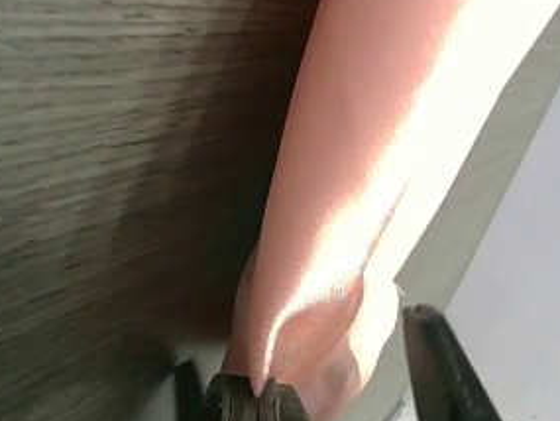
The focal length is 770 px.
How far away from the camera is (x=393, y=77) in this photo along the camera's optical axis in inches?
5.38

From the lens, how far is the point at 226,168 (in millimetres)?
171

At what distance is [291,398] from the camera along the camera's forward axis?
0.12 metres

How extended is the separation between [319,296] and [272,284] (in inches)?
0.42

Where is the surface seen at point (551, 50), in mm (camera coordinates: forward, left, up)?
(543, -186, 109)

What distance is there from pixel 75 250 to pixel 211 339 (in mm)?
86

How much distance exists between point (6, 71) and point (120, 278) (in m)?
0.06

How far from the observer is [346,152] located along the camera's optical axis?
139 mm

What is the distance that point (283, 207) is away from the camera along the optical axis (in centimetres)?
14.3

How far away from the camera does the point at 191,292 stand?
0.19 meters

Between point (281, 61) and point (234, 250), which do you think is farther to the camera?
point (234, 250)

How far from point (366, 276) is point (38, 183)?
70 mm

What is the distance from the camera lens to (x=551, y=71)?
59.8 centimetres

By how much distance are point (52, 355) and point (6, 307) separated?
0.02 meters

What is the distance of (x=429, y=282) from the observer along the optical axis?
56.3 centimetres

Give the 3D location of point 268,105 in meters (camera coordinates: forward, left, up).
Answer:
(0.175, 0.003, 0.023)

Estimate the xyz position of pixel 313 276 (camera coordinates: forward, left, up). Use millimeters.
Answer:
(146, -6, -13)

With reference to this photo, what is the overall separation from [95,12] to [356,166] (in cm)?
5.3

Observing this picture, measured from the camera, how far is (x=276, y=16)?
0.16 meters
